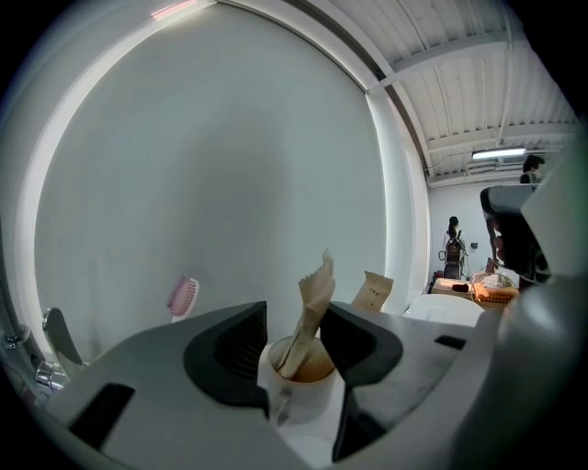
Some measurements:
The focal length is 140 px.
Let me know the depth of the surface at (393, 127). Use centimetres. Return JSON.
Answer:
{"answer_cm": 89.6}
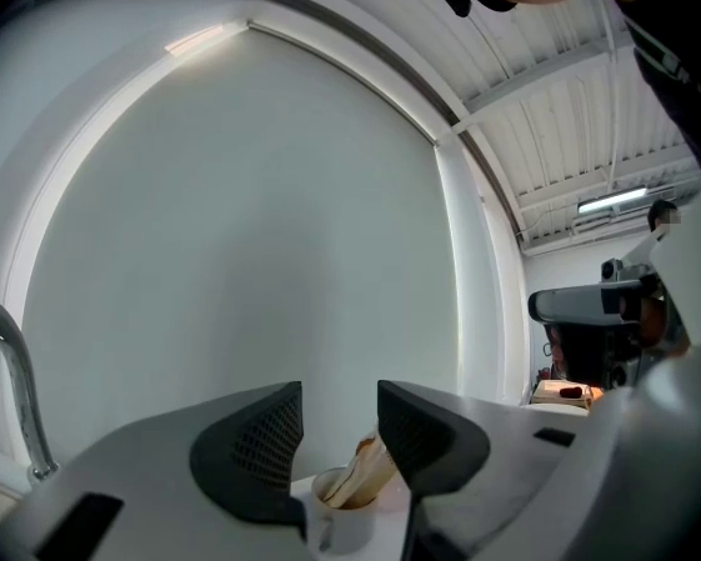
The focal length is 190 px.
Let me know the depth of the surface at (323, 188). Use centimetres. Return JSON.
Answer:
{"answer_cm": 52.8}
